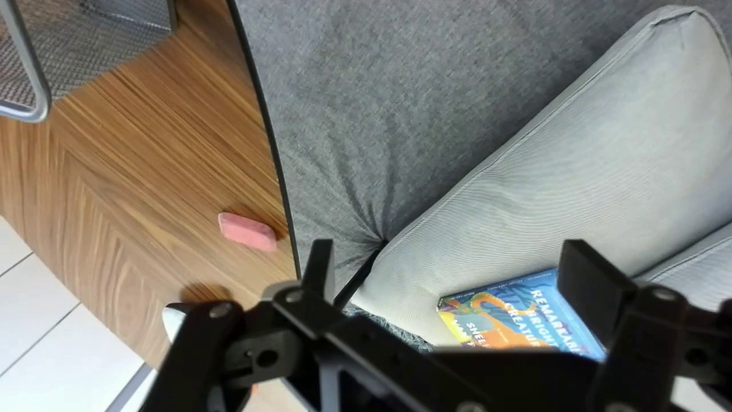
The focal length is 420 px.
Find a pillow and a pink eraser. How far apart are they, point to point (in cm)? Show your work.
Pillow: pixel (515, 229), depth ≈ 63.4 cm
Pink eraser: pixel (246, 232), depth ≈ 34.1 cm
Difference in the image plane ≈ 32.1 cm
Depth difference = 63.4 − 34.1 = 29.3 cm
Distance = √(difference in the image plane² + depth difference²) = √(32.1² + 29.3²) = 43.5 cm
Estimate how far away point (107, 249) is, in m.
0.46
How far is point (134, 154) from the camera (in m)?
0.34
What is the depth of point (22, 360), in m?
1.86
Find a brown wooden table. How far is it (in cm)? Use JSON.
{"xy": [143, 166], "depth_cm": 34.9}
